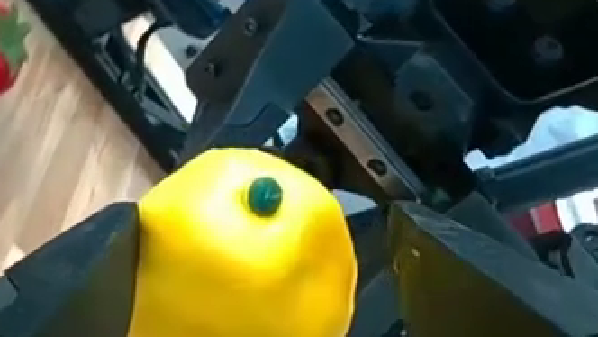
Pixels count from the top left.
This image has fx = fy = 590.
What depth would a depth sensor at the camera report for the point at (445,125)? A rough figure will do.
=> About 0.17m.
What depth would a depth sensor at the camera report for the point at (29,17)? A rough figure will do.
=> About 0.46m.
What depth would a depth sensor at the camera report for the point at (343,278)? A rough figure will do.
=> About 0.11m.
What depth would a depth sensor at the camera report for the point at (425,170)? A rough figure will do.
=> About 0.18m.
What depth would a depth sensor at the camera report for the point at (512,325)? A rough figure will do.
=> About 0.07m.
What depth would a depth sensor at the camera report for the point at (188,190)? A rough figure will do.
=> About 0.11m.
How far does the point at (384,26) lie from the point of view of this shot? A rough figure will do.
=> About 0.18m.
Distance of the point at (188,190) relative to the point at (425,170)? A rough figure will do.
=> About 0.10m.
